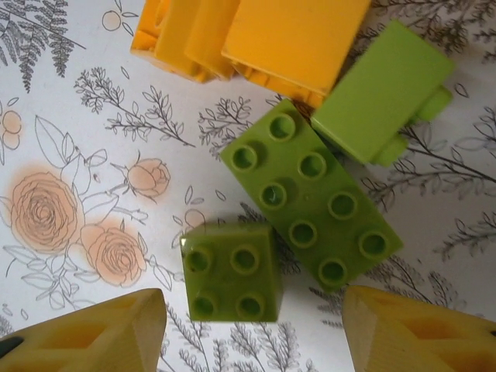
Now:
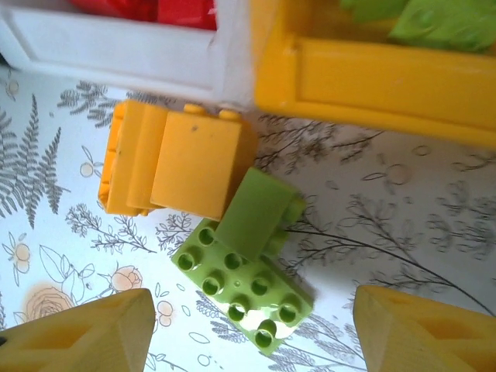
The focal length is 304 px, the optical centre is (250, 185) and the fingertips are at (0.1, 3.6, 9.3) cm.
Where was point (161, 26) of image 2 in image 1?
out of view
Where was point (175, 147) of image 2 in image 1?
out of view
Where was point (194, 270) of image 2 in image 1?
[252, 172]
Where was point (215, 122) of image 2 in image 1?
out of view
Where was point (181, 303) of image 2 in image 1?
[217, 215]
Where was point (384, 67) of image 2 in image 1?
out of view
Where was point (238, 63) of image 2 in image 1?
out of view
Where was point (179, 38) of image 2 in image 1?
out of view
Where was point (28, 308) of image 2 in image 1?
[15, 194]
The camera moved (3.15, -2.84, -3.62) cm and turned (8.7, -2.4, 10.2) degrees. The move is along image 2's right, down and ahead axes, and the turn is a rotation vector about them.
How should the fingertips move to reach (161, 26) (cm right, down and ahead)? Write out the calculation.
Match in image 1: out of view, so can't triangulate
Estimated depth ~ 10.8 cm
Right of the camera = (x - centre x) * depth / focal length = (161 - 250) * 10.8 / 304 = -3.2 cm
Down from the camera = (y - centre y) * depth / focal length = (26 - 185) * 10.8 / 304 = -5.6 cm
Offset = (right, down, depth) - fingertips = (-3.2, -5.6, 10.8) - (0.1, 3.6, 9.3) = (-3.3, -9.2, 1.5) cm
If I closed now, would that point be between the fingertips? no
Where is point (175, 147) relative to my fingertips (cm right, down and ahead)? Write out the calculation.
Match in image 1: out of view, so can't triangulate
Estimated depth ~ 12.1 cm
Right of the camera = (x - centre x) * depth / focal length = (175 - 250) * 12.1 / 304 = -3.0 cm
Down from the camera = (y - centre y) * depth / focal length = (147 - 185) * 12.1 / 304 = -1.5 cm
Offset = (right, down, depth) - fingertips = (-3.0, -1.5, 12.1) - (0.1, 3.6, 9.3) = (-3.1, -5.1, 2.8) cm
If I closed now, would that point be between the fingertips? no
